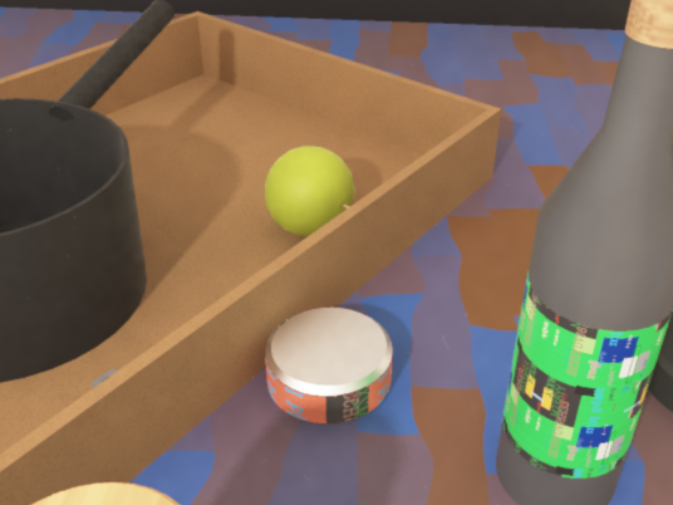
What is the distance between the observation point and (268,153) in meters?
0.811

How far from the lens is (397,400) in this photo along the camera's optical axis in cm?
54.0

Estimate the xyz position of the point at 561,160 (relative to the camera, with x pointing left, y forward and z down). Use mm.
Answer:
(-236, 810, -97)

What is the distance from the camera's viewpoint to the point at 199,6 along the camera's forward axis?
3.725 feet

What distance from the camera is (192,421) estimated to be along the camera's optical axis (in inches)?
20.49

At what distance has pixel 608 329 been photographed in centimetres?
37.1

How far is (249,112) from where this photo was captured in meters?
0.886

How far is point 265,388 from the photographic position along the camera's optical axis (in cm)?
55.1

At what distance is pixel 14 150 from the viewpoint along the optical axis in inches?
26.22

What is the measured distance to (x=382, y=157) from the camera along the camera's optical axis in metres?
0.806

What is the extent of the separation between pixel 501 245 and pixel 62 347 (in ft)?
1.182

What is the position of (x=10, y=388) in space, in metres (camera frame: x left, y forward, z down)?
(0.214, 0.551, 0.090)

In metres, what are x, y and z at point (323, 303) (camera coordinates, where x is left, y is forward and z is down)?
(0.009, 0.600, 0.038)
